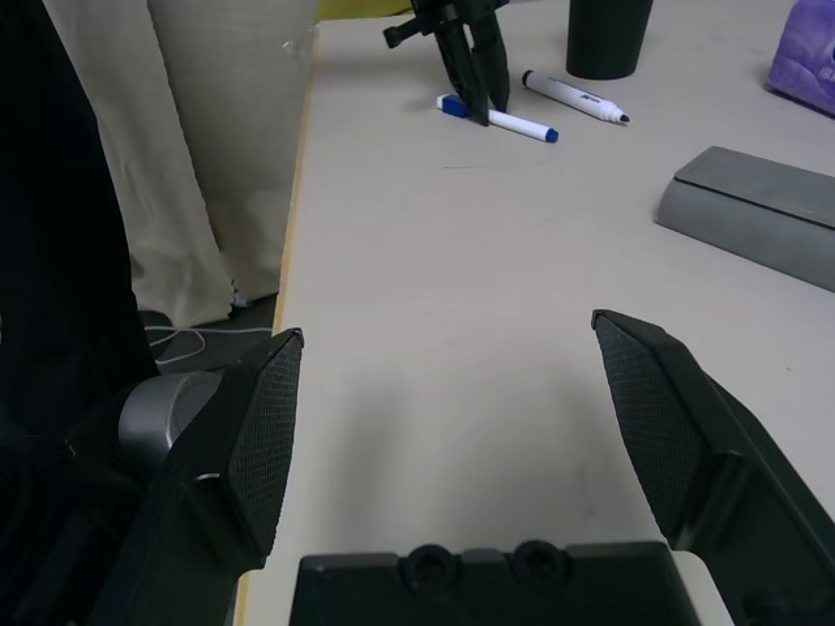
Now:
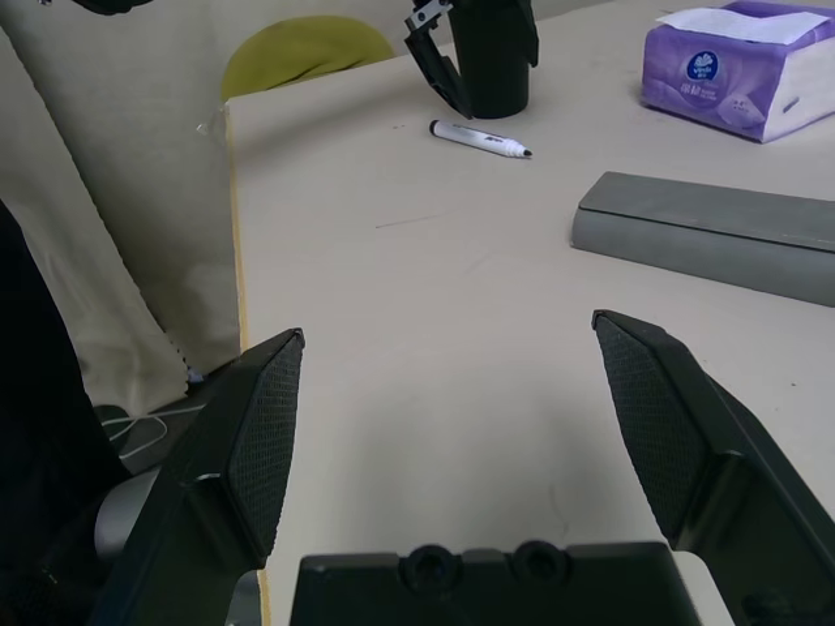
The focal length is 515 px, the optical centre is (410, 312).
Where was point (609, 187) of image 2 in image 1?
[714, 162]
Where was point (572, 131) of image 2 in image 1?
[679, 104]
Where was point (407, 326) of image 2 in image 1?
[460, 270]
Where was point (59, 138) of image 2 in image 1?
[151, 40]
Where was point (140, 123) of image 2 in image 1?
[230, 37]
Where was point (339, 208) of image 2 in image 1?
[412, 142]
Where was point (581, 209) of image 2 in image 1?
[676, 180]
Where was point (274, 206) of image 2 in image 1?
[346, 131]
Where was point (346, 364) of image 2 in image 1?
[388, 296]
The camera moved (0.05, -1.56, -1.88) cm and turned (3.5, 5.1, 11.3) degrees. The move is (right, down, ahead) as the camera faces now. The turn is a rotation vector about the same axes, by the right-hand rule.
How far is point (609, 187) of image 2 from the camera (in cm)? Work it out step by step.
Match in image 1: (714, 162)
Lens distortion: small
Corrected for the turn = (714, 162) rotated by (-3.5, -5.1, -11.3) degrees = (621, 153)
Disparity in y = 153 - 187 = -34 px
Pixels from centre = 153 - 312 = -159 px
Depth = (focal length * move down - pixels from centre * move ahead) / disparity = (515 * (-1.56) - (-159) * (-1.88)) / (-34) = (-803.4 - 298.92) / (-34) = -1102.32 / (-34) = 32.4 cm
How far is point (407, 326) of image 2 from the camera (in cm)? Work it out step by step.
Match in image 1: (460, 270)
Lens distortion: small
Corrected for the turn = (460, 270) rotated by (-3.5, -5.1, -11.3) degrees = (408, 297)
Disparity in y = 297 - 326 = -29 px
Pixels from centre = 297 - 312 = -15 px
Depth = (focal length * move down - pixels from centre * move ahead) / disparity = (515 * (-1.56) - (-15) * (-1.88)) / (-29) = (-803.4 - 28.2) / (-29) = -831.6 / (-29) = 28.7 cm
